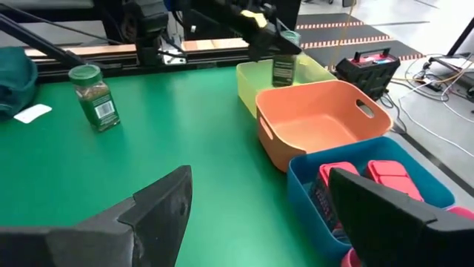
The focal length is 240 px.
Query: If air were blown at the green jar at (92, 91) from the outside inward toward the photo's middle, which way would the green jar be pushed, left or right?
Result: right
Query: To lose sight of the blue bin at (379, 148) as quickly as possible by panning, which way should the camera go, left or right?
Result: left
Query: To put the green jar dead centre, is aiming the camera a bit more to the left the correct fix?
Result: yes
